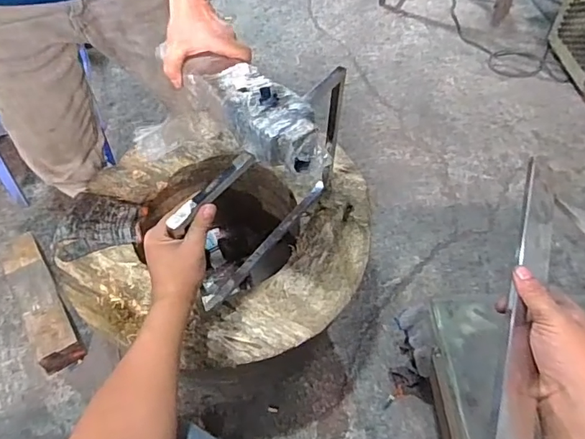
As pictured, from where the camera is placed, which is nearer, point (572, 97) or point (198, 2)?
point (198, 2)

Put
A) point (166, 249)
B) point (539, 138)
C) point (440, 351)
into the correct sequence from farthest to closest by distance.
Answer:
point (539, 138)
point (440, 351)
point (166, 249)

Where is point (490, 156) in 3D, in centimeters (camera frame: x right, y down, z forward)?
(57.9, -18.6, 147.9)

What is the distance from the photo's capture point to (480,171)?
4.714ft

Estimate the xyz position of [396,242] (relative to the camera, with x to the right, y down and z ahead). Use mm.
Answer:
(270, 59, 1299)

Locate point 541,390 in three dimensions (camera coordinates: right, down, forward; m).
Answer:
(0.211, 0.145, 0.430)

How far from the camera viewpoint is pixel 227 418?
1018mm

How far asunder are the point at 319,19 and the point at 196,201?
1.590 meters

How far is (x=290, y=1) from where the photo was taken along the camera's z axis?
2015mm

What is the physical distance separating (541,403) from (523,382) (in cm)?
2.1

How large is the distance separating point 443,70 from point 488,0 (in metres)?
0.487

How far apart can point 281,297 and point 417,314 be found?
0.327 metres

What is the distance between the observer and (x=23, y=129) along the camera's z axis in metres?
0.858

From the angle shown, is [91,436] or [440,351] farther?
[440,351]

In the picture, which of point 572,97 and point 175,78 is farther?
point 572,97

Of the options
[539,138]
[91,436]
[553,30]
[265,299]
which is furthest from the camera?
[553,30]

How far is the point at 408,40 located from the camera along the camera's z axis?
183.2 cm

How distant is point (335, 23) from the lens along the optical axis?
1.913m

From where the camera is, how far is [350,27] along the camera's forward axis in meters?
1.891

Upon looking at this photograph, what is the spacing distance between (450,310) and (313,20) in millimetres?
1396

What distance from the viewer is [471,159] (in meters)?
1.479

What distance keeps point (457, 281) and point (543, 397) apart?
825 millimetres

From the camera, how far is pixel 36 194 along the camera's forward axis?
1378mm
